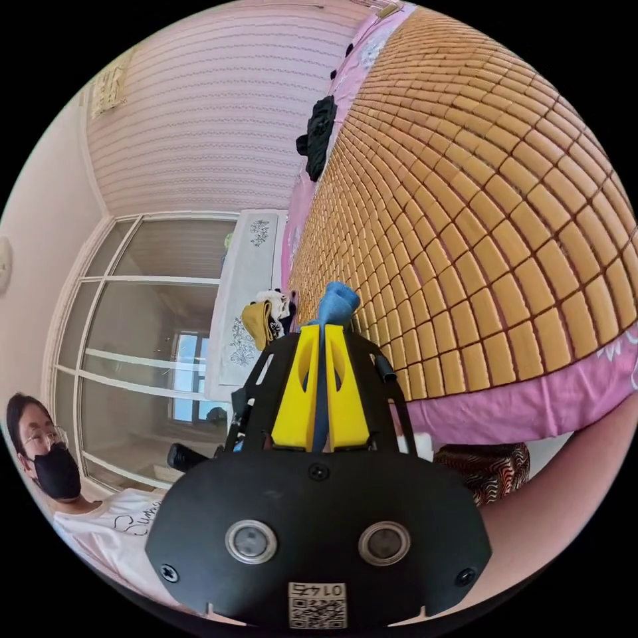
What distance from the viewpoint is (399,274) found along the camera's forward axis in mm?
233

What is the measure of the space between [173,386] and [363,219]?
1.633 m

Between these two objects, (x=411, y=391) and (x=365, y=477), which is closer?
(x=365, y=477)

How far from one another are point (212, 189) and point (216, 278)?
38.75 inches

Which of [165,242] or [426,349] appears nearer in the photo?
[426,349]

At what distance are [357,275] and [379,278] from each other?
7.7 centimetres

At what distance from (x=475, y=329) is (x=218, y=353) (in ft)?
4.503

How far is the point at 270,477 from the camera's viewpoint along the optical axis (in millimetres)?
42

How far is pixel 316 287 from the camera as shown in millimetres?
609

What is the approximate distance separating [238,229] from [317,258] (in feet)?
4.697

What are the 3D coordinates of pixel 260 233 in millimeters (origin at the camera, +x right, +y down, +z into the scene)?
(-566, -877, 1621)

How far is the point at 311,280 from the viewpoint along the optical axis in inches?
26.81

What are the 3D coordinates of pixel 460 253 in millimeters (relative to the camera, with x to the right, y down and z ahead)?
(135, -68, 140)

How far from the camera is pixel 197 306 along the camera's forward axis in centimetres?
139.7

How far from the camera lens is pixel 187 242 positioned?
1.524 m

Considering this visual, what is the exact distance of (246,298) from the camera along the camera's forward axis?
137.2 centimetres

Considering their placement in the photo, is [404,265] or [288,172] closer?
[404,265]

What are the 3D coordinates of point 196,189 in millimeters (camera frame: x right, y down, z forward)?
(-1276, -1395, 1372)

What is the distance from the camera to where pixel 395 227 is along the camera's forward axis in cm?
23.9

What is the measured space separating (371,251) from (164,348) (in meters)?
1.692

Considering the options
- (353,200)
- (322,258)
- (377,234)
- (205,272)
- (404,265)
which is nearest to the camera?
(404,265)

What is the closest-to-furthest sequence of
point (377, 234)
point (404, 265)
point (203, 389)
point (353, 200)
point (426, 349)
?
point (426, 349)
point (404, 265)
point (377, 234)
point (353, 200)
point (203, 389)

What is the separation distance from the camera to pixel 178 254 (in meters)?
1.456
